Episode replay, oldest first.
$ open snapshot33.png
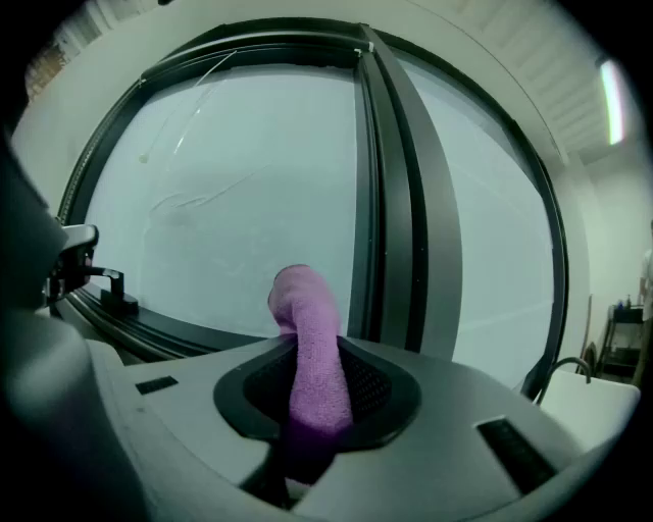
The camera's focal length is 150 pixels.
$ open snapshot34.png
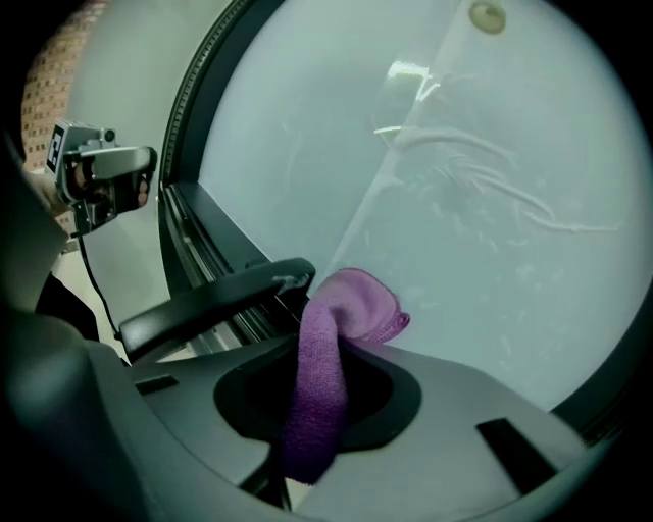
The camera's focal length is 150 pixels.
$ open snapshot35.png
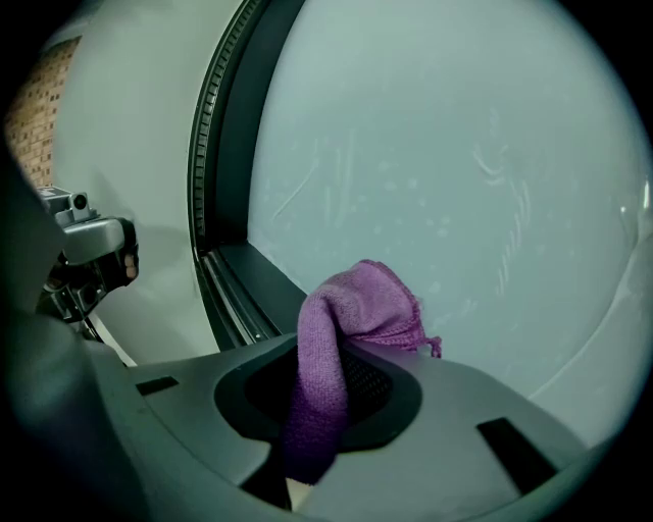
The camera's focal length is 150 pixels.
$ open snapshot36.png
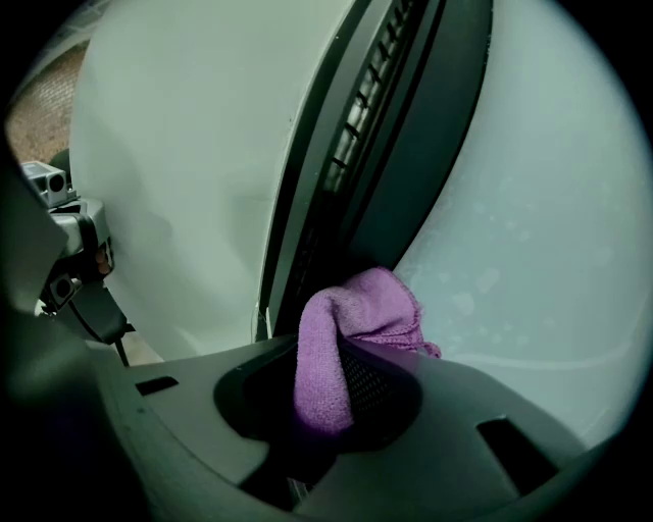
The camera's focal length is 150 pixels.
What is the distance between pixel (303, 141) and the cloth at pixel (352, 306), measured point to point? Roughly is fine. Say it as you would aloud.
Twelve centimetres
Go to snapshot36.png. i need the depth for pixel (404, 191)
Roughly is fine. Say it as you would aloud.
Eight centimetres
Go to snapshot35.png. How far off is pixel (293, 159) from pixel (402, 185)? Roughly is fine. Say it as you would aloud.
Twelve centimetres
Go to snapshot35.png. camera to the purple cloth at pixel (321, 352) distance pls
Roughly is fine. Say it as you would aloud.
Eight centimetres
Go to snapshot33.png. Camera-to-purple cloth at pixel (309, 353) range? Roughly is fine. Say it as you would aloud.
Eight centimetres
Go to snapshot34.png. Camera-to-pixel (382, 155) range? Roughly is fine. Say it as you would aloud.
Eleven centimetres
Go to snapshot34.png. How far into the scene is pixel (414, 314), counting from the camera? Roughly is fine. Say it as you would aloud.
Twelve centimetres
